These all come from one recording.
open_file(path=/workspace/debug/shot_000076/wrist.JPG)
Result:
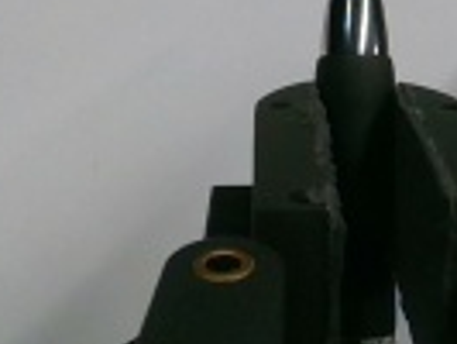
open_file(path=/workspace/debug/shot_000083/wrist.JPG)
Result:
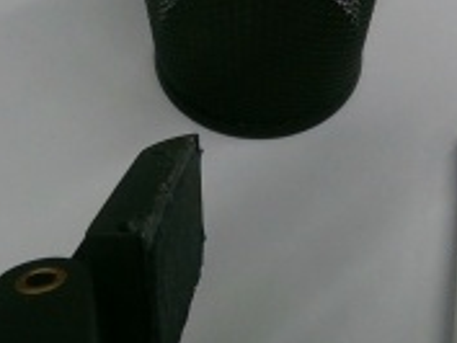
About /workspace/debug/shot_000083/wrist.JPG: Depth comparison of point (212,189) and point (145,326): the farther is point (212,189).
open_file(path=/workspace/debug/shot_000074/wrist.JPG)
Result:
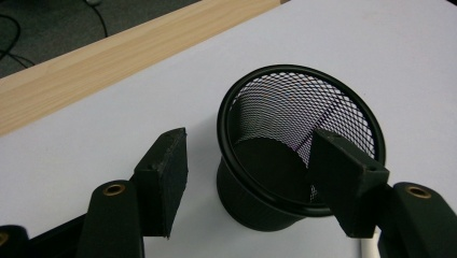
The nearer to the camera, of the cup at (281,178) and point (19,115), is the cup at (281,178).
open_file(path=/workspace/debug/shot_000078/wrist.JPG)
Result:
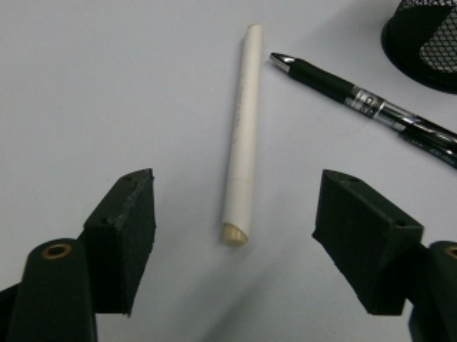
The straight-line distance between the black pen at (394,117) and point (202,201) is 12 centimetres.
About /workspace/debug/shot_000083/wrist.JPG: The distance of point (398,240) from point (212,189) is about 7 centimetres.
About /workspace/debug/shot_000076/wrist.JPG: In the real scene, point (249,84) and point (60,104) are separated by 7 centimetres, point to point.
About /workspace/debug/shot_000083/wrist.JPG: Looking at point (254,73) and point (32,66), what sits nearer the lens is point (254,73).
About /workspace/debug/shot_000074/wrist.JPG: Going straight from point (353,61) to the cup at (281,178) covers 19 centimetres.
